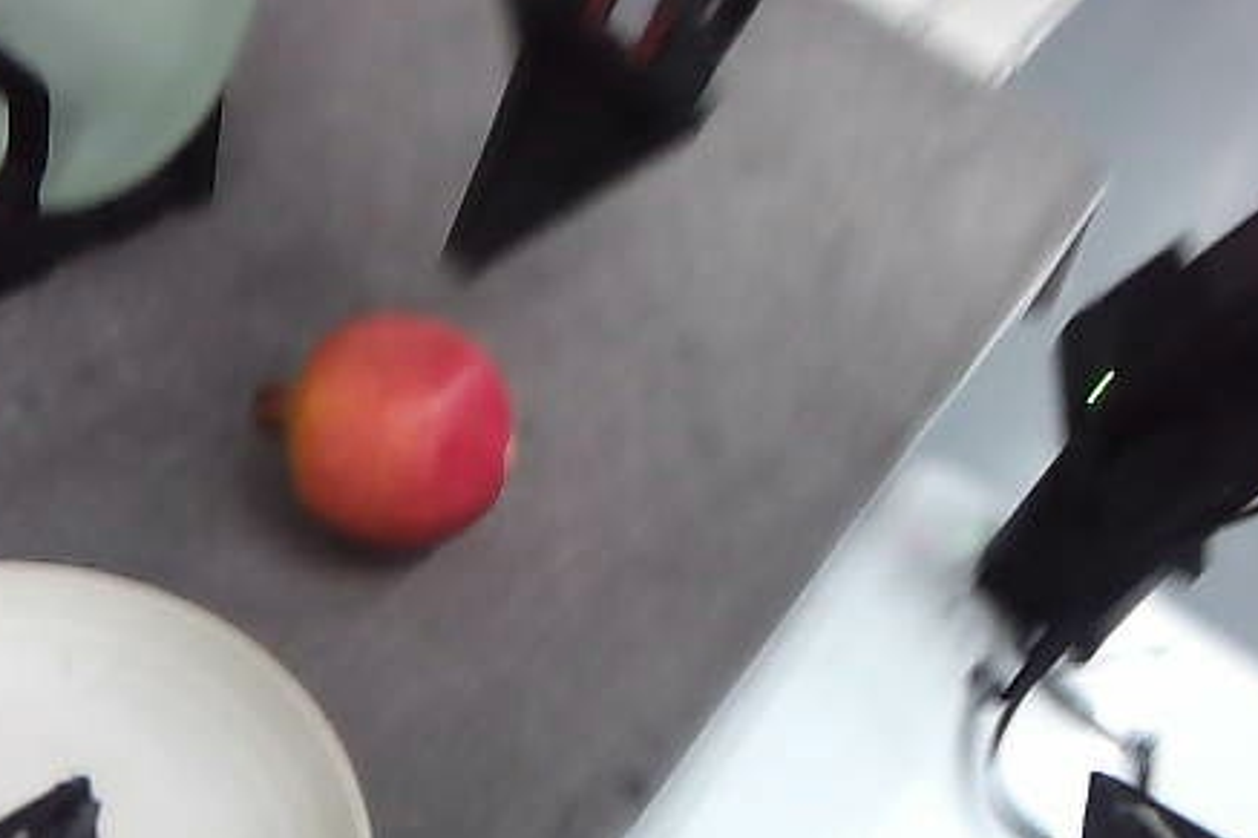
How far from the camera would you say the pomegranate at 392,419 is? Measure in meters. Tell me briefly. The pomegranate at 392,419 has a depth from the camera of 0.428 meters.
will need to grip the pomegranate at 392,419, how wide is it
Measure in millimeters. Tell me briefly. The breadth of the pomegranate at 392,419 is about 81 millimeters.
